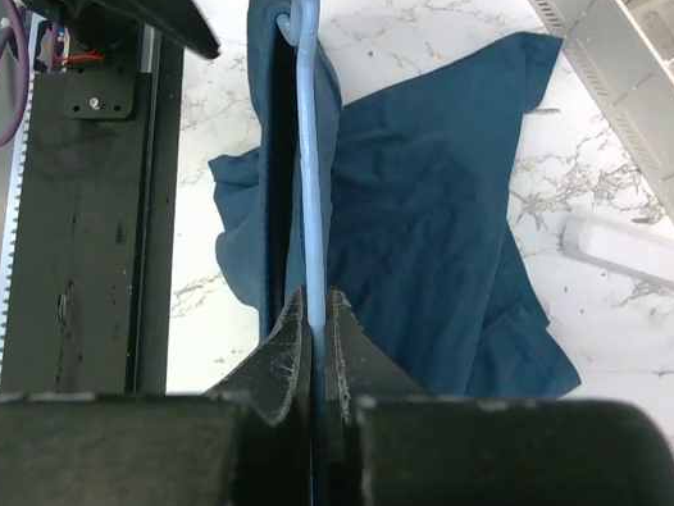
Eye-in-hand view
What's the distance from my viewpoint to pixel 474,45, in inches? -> Around 19.2 in.
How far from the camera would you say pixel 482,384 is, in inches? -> The camera is 16.8 in from pixel 482,384.
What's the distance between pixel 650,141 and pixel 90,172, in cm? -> The distance is about 51.3 cm.
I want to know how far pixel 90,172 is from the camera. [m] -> The camera is 0.470 m from pixel 90,172.
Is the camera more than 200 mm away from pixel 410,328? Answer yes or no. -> yes
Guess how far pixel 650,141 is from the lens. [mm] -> I'd estimate 439 mm.
